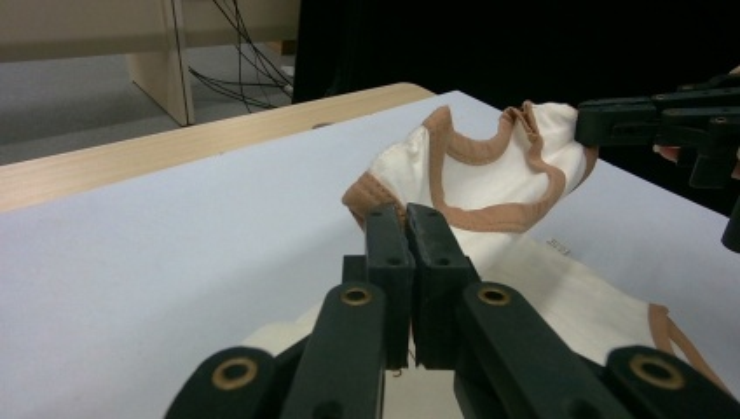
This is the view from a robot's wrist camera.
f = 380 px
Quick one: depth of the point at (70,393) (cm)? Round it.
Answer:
Roughly 18 centimetres.
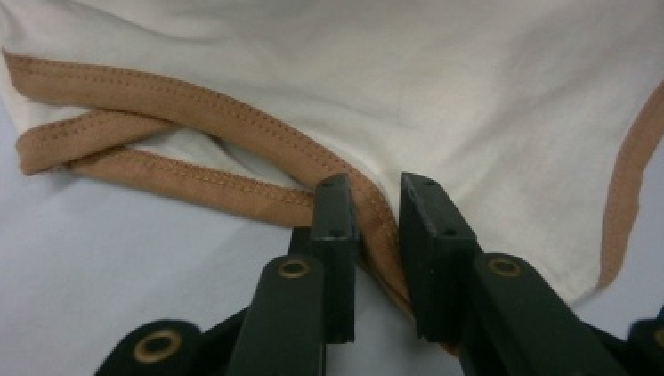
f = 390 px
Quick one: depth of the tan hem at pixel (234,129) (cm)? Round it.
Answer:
Roughly 10 centimetres.
